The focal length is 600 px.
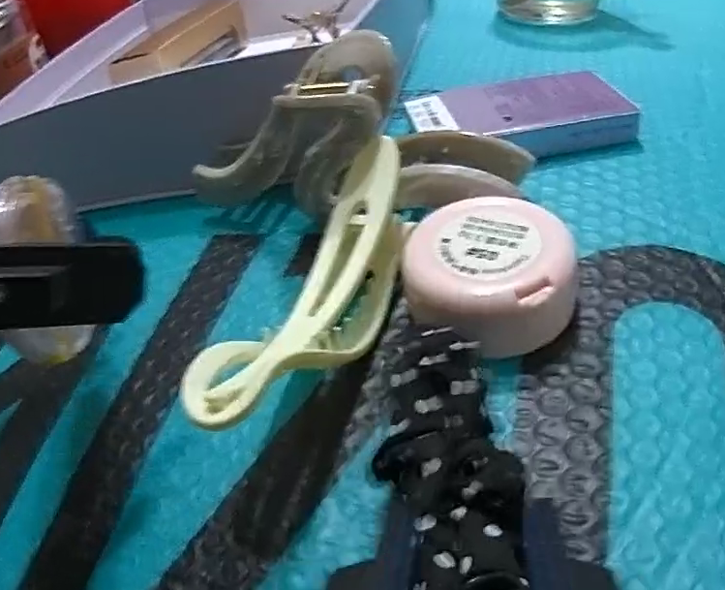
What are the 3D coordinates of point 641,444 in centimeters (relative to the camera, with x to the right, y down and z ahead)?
(6.6, 3.5, 12.8)

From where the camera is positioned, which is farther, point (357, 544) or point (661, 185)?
point (661, 185)

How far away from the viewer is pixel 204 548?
0.132 m

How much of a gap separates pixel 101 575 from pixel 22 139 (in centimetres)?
21.5

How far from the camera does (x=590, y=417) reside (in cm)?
13.7

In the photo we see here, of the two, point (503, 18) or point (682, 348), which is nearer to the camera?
point (682, 348)

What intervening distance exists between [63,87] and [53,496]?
288 mm

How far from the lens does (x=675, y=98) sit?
0.252 metres

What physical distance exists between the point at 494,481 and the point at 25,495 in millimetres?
141

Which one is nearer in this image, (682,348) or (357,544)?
(357,544)

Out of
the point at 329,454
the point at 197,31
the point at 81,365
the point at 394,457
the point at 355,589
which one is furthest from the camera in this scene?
the point at 197,31

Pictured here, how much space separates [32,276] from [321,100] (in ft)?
0.340

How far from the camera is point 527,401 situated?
144mm

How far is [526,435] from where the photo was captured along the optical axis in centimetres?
13.8

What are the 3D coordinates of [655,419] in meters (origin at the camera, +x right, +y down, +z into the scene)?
(0.072, 0.030, 0.132)

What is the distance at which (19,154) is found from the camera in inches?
10.20

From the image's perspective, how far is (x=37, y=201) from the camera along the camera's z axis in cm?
13.6

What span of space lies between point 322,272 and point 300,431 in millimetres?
42

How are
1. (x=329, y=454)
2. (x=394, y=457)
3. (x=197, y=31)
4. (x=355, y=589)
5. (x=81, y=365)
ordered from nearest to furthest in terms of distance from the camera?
(x=355, y=589), (x=394, y=457), (x=329, y=454), (x=81, y=365), (x=197, y=31)

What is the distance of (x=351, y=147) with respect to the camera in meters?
0.190

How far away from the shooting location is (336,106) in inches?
7.11

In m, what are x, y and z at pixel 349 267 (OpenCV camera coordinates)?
(-0.003, -0.007, 0.157)

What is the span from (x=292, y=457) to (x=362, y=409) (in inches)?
0.88
